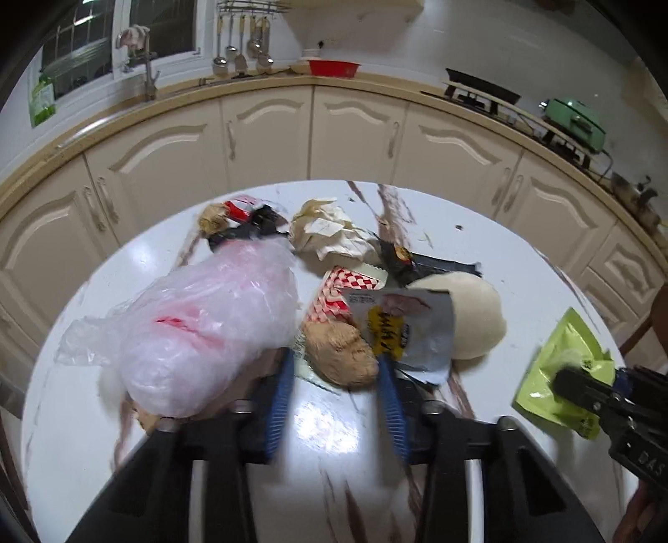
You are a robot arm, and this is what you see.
Prompt: Along the viewing direction, how far away is the red bowl at <334, 67>? Use a full sentence.
Response: The red bowl at <334, 67> is at a depth of 89.3 cm.

Prompt: Distance between the white-and-yellow snack wrapper at <400, 329> and the white bun at <471, 317> please
Use a full sentence.
Response: Measured point to point, the white-and-yellow snack wrapper at <400, 329> and the white bun at <471, 317> are 4.0 cm apart.

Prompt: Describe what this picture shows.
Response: A gripper with blue-lined fingers reaches over a round white table littered with wrappers and a plastic bag, in a kitchen with cream cabinets.

Prompt: Is it the case that the round marble table at <521, 259> is closer to the camera than the point at <255, 181>?
Response: yes

Prompt: camera to the white bun at <471, 317> distance pls
Use a full sentence.
Response: The distance between the lens and the white bun at <471, 317> is 12.7 cm.

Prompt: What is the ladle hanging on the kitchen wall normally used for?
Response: It is used for scooping and serving liquids such as soup.

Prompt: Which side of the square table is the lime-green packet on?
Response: The table is round; the packet's on the right.

